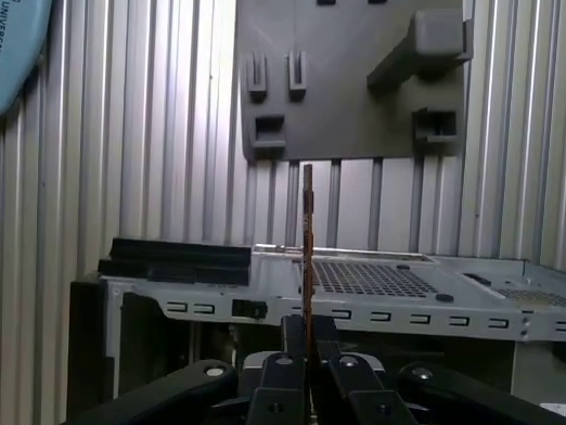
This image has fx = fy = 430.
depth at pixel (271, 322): 24.0 centimetres
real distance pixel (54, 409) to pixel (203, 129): 30.9 centimetres
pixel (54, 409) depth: 41.5 centimetres
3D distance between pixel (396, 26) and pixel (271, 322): 29.4 centimetres
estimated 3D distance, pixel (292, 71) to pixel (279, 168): 8.8 centimetres
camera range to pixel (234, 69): 39.2 centimetres
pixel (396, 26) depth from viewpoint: 38.6 centimetres
